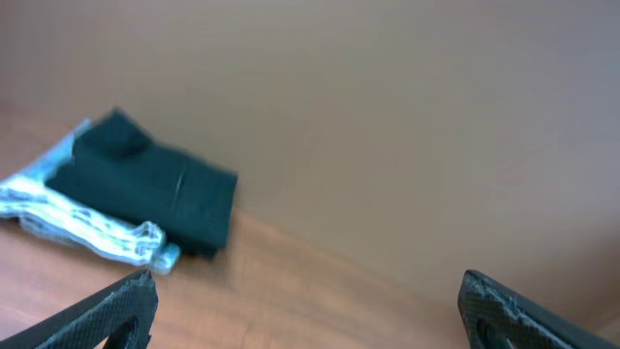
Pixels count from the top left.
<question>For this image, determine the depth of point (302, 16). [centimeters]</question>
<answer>51.9</answer>
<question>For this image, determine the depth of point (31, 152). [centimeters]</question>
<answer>48.9</answer>
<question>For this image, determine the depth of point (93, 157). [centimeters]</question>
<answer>44.3</answer>
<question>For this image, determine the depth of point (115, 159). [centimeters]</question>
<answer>47.2</answer>
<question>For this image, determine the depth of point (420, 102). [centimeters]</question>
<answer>57.6</answer>
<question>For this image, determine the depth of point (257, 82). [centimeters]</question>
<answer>56.3</answer>
